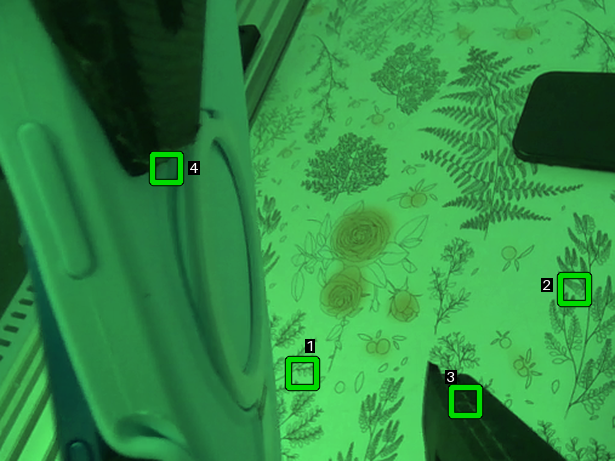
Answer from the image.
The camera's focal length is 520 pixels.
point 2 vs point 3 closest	Point 3.
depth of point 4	70 mm.
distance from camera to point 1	298 mm.
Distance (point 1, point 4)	245 mm.
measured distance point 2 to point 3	214 mm.
